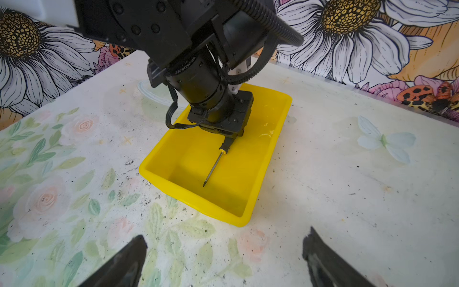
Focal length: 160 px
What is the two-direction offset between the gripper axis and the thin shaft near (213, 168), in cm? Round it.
2 centimeters to the left, then 8 centimeters down
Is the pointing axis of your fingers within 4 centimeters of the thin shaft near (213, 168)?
nope
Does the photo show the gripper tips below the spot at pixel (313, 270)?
nope
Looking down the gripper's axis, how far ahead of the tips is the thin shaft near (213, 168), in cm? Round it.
20 centimeters
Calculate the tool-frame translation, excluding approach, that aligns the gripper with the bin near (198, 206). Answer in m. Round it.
0.03 meters to the left, then 0.07 meters down
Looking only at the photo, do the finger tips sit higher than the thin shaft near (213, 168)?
nope
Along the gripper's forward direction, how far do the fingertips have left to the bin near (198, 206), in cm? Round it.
10 centimeters
